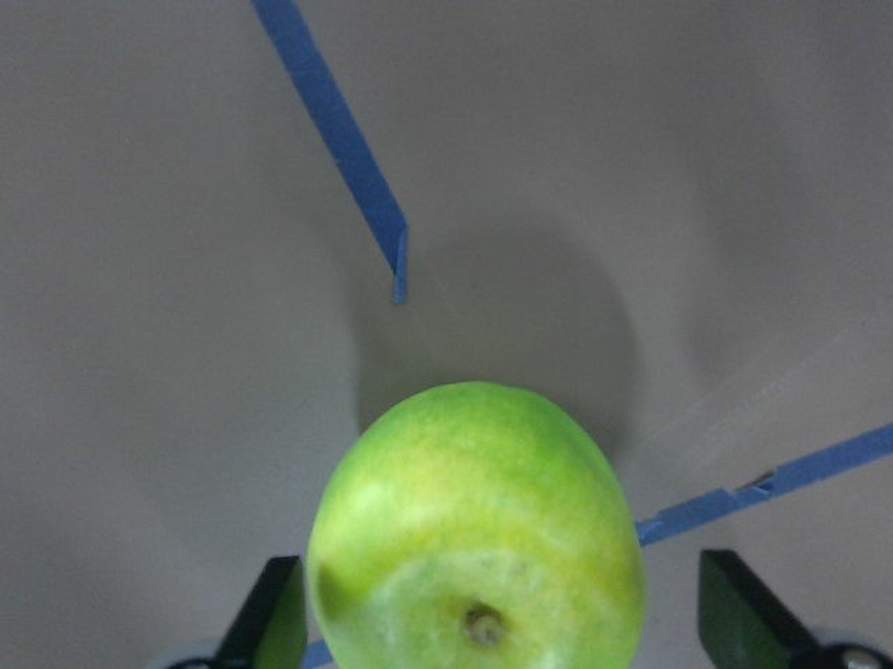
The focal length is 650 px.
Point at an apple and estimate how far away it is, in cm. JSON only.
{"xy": [476, 544], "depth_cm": 13.2}
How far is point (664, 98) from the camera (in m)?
0.161
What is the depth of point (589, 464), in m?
0.153
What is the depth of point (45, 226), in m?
0.180
